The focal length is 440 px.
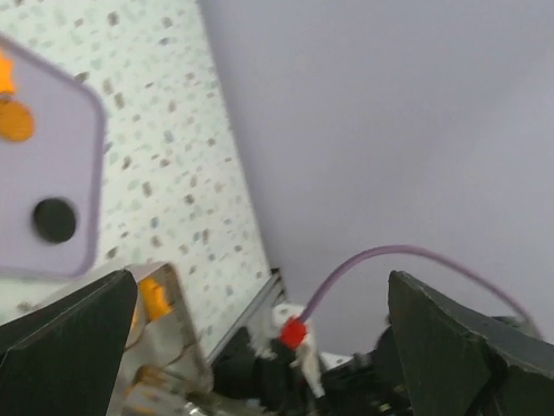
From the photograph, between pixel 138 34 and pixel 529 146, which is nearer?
pixel 138 34

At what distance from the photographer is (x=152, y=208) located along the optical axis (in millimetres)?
594

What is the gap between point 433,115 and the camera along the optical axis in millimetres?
740

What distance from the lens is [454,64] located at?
704 mm

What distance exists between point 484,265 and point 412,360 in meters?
0.752

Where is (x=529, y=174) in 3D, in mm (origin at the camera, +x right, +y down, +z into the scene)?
(419, -55, 714)

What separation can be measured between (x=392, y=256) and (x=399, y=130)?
0.797 feet

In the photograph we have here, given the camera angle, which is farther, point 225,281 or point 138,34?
point 225,281

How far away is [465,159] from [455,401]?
28.44 inches

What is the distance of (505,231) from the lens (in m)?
0.755

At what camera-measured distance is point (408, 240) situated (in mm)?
823

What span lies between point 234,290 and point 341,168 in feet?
0.983

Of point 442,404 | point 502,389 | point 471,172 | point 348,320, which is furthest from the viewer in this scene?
point 348,320

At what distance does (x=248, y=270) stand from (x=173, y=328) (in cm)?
29.4

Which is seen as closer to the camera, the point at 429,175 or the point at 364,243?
the point at 429,175

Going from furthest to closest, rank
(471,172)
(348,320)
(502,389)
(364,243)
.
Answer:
(348,320) > (364,243) > (471,172) > (502,389)

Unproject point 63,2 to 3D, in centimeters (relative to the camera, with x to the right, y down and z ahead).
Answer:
(-24.6, -23.6, 50.1)

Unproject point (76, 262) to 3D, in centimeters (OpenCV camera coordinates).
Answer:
(-21.0, 5.7, 46.1)

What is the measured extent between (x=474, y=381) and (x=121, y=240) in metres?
0.504

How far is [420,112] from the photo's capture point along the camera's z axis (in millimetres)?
746

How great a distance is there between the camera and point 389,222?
0.825 meters

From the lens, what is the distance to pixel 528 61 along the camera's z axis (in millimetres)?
665

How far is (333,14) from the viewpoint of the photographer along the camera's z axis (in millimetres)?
747
